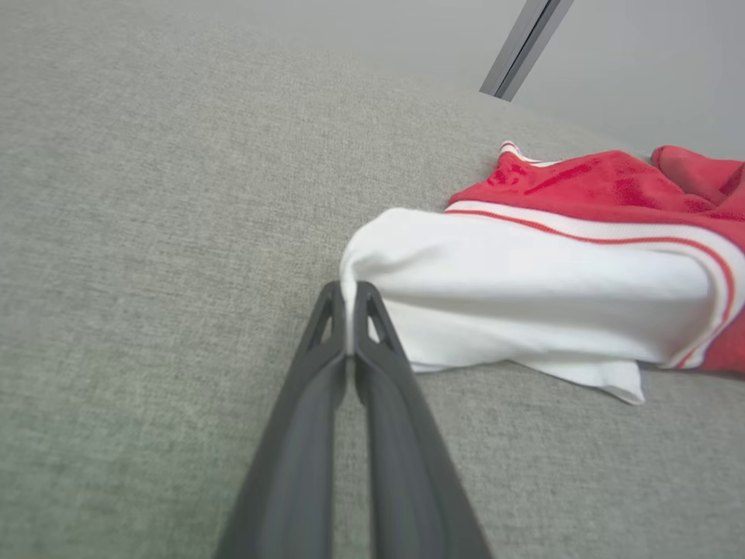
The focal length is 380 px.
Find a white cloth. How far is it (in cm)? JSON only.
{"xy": [502, 292], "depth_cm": 11.6}
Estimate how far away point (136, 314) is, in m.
0.11
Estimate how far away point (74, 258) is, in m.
0.12
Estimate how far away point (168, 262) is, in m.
0.12
